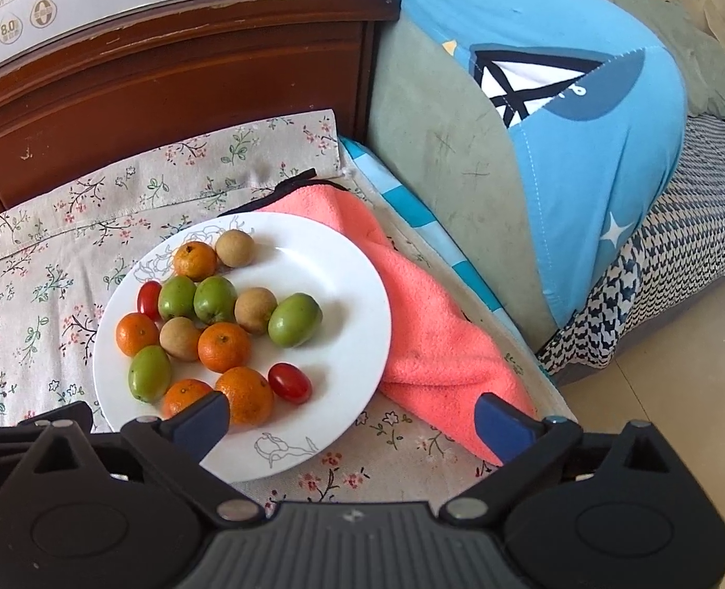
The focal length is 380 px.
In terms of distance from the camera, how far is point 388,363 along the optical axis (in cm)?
22.6

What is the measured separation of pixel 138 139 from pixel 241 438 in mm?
313

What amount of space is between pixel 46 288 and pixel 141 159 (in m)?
0.152

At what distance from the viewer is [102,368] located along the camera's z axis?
0.214 metres

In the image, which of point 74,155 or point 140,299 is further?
point 74,155

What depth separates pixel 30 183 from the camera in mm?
288

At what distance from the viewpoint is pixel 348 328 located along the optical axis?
0.239 metres

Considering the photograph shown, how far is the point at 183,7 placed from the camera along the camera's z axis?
0.825ft

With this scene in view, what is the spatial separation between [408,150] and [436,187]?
0.057m

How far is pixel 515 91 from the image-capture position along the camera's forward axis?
0.221 metres

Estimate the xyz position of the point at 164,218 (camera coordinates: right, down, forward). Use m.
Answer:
(-0.184, -0.072, 0.324)

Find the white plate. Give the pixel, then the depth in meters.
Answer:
[357,288], 0.255 meters

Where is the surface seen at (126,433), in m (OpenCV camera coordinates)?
(-0.054, 0.032, 0.073)

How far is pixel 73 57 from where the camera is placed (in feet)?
0.708

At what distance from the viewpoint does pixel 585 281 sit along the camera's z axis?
0.237m

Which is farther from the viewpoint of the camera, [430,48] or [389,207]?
[389,207]

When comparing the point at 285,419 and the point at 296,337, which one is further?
the point at 296,337

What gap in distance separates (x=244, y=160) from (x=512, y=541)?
0.385 metres
